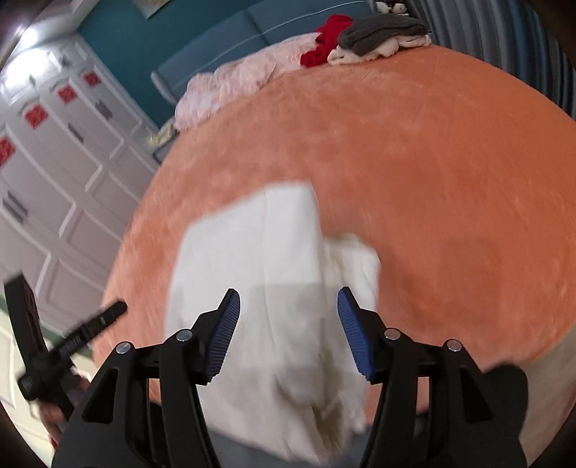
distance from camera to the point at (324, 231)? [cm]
Estimated at 33.2 cm.
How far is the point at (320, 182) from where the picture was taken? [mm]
Around 400 mm.
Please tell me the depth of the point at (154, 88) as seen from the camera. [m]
1.460 m, roughly.
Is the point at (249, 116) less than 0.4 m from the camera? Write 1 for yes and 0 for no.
0
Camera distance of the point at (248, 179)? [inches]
Roughly 20.8 in.
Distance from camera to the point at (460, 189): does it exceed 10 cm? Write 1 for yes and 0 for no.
1
